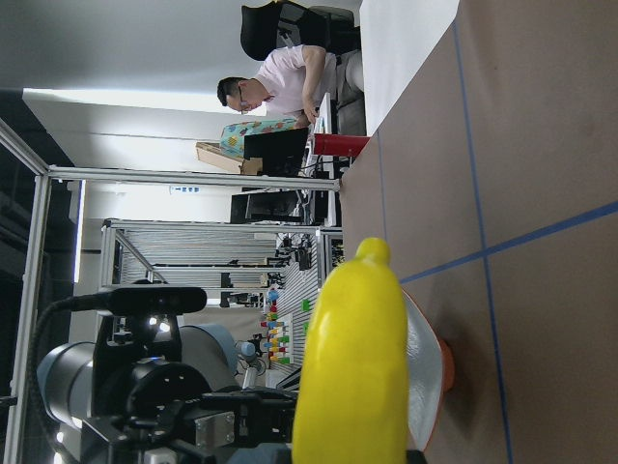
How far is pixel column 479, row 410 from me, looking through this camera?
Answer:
0.739 m
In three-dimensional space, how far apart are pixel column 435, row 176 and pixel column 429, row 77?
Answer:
0.217 m
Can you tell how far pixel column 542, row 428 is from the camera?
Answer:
0.582 m
